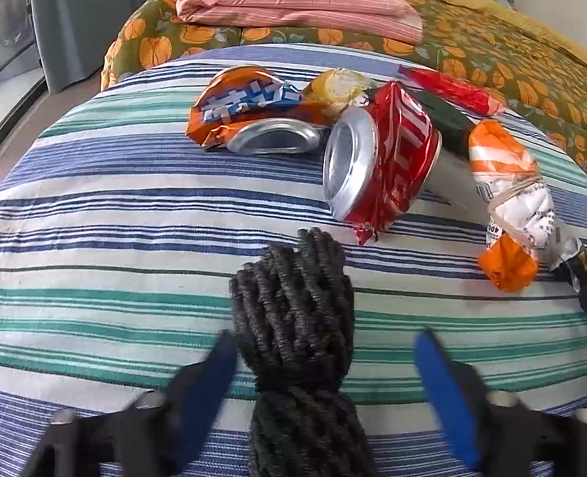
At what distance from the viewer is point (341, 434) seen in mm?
91

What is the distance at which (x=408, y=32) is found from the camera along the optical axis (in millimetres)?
371

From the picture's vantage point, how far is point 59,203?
0.600 ft

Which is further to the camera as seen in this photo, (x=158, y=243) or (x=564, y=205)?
(x=564, y=205)

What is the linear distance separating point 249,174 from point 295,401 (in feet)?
0.482

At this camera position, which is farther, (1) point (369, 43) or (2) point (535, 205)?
(1) point (369, 43)

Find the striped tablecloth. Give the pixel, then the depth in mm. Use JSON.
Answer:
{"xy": [91, 241], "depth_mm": 168}

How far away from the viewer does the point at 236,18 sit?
36.5 cm

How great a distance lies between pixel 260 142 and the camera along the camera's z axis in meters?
0.181

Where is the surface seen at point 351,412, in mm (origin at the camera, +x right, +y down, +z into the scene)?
(19, 61, 101)

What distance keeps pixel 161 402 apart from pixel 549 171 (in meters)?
0.384

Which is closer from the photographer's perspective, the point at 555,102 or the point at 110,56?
the point at 110,56

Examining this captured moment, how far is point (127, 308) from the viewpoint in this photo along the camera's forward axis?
0.147 metres

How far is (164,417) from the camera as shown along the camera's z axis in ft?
0.218

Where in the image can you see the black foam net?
(297, 357)

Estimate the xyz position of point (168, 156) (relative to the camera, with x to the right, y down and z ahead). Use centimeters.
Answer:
(-9.0, -5.9, 21.4)

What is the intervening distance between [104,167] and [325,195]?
0.160 meters

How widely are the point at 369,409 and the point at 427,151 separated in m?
0.134

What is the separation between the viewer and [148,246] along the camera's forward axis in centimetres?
17.0
